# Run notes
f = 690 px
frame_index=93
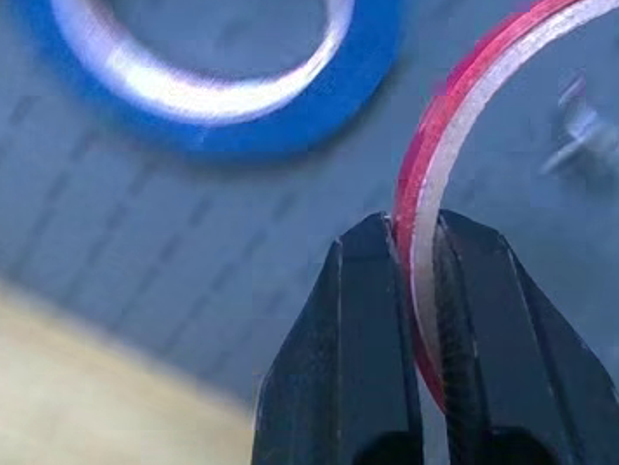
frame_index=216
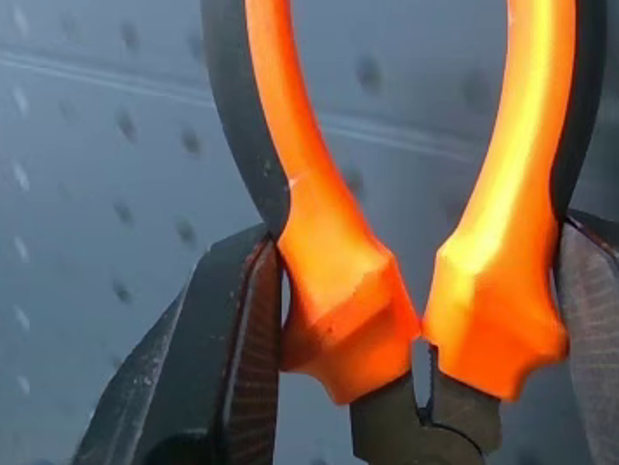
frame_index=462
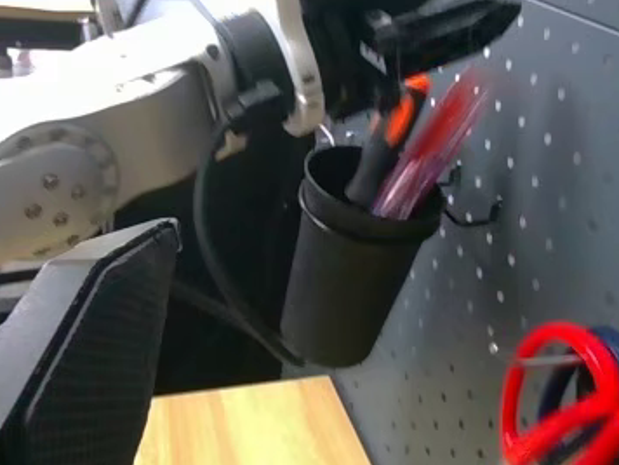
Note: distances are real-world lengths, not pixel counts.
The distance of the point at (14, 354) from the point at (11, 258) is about 0.21 metres.
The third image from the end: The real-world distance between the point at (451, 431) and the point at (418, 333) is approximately 0.02 metres.
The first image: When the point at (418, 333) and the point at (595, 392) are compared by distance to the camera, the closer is the point at (595, 392).
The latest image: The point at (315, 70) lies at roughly 0.28 metres from the camera.
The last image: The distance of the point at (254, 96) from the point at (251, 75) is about 0.01 metres.
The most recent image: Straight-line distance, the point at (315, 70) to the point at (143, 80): 0.07 metres.
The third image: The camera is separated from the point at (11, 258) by 0.26 metres.
